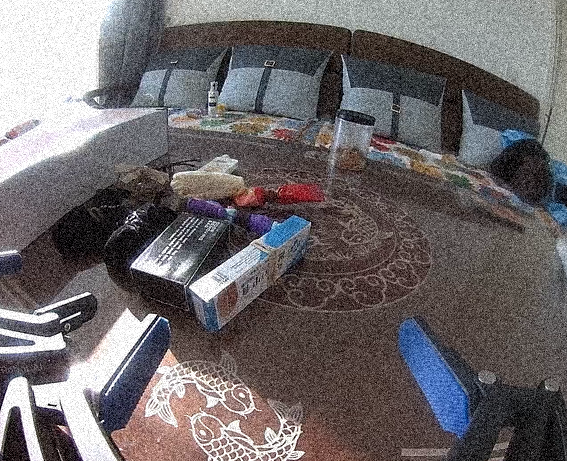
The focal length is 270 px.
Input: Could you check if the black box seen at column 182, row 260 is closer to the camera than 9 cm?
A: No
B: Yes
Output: A: No
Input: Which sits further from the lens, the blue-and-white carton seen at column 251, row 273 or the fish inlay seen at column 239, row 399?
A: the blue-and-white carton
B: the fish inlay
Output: A: the blue-and-white carton
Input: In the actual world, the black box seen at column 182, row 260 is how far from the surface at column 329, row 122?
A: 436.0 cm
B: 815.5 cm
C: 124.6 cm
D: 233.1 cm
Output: C: 124.6 cm
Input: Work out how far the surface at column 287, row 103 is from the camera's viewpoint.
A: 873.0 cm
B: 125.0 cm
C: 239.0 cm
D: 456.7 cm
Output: B: 125.0 cm
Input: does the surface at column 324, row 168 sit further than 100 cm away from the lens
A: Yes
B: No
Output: B: No
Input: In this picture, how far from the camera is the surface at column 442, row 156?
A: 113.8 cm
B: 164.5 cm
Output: A: 113.8 cm
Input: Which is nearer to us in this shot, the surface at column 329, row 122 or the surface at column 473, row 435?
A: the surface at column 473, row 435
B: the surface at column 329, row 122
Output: A: the surface at column 473, row 435
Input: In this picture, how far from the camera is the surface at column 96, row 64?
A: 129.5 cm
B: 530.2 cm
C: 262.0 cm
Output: A: 129.5 cm
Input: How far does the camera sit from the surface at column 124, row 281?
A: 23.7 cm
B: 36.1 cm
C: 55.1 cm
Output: A: 23.7 cm
